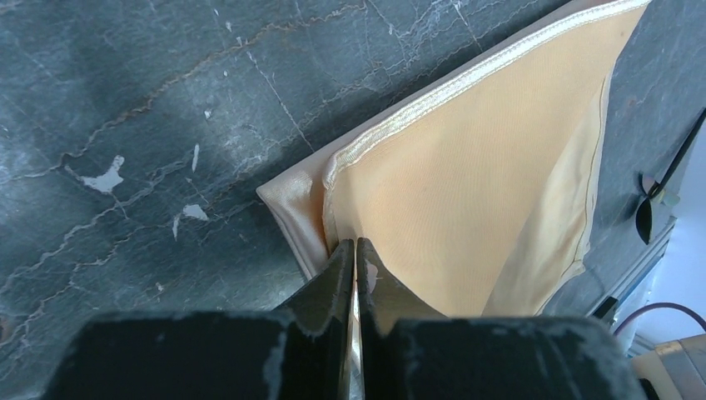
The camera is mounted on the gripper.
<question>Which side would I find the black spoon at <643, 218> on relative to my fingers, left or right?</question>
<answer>Right.</answer>
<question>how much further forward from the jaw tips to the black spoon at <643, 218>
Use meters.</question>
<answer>The black spoon at <643, 218>: 0.15 meters.</answer>
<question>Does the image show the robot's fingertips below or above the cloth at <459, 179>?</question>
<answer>In the image, the robot's fingertips are below the cloth at <459, 179>.</answer>
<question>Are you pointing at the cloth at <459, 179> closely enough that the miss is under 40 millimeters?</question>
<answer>no</answer>
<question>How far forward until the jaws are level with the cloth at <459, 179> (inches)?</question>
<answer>Around 2 inches to go.</answer>
